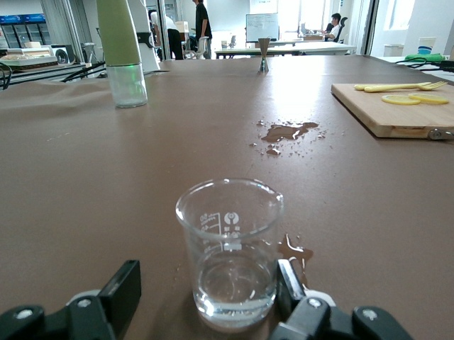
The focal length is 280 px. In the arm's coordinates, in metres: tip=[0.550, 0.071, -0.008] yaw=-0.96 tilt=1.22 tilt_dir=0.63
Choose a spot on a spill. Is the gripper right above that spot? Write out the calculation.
Spill: at (300, 255)
Going straight down, the gripper lands at: (210, 271)
Error right in the image ~ 0.057 m
Error up in the image ~ 0.011 m
Image right, in the arm's axes = (cos(yaw), sin(yaw)) = (cos(-0.96), sin(-0.96)) = (0.574, -0.819)
Image up, in the arm's axes = (-sin(yaw), cos(yaw)) = (0.819, 0.574)
Move = error right * image right + error up * image up = 0.057 * (0.574, -0.819) + 0.011 * (0.819, 0.574) = (0.042, -0.040) m
Goal = tip + move = (0.550, 0.071) + (0.042, -0.040) = (0.592, 0.031) m
Distance to move = sqrt(0.042**2 + (-0.040)**2) = 0.058 m
Lined up (within 0.02 m)? 0.058 >= 0.02, so no
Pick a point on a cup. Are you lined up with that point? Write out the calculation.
Cup: at (229, 216)
Going straight down, the gripper lands at: (210, 271)
Error right in the image ~ 0.013 m
Error up in the image ~ 0.039 m
Image right, in the arm's axes = (cos(yaw), sin(yaw)) = (cos(-0.96), sin(-0.96)) = (0.574, -0.819)
Image up, in the arm's axes = (-sin(yaw), cos(yaw)) = (0.819, 0.574)
Move = error right * image right + error up * image up = 0.013 * (0.574, -0.819) + 0.039 * (0.819, 0.574) = (0.039, 0.012) m
Goal = tip + move = (0.550, 0.071) + (0.039, 0.012) = (0.589, 0.083) m
Distance to move = sqrt(0.039**2 + 0.012**2) = 0.041 m
Lined up (within 0.02 m)? 0.041 >= 0.02, so no
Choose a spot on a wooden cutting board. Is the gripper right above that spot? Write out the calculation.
Wooden cutting board: at (388, 120)
Going straight down, the gripper lands at: (210, 271)
Error right in the image ~ 0.227 m
Error up in the image ~ 0.230 m
Image right, in the arm's axes = (cos(yaw), sin(yaw)) = (cos(-0.96), sin(-0.96)) = (0.574, -0.819)
Image up, in the arm's axes = (-sin(yaw), cos(yaw)) = (0.819, 0.574)
Move = error right * image right + error up * image up = 0.227 * (0.574, -0.819) + 0.230 * (0.819, 0.574) = (0.319, -0.054) m
Goal = tip + move = (0.550, 0.071) + (0.319, -0.054) = (0.869, 0.017) m
Distance to move = sqrt(0.319**2 + (-0.054)**2) = 0.324 m
Lined up (within 0.02 m)? 0.324 >= 0.02, so no
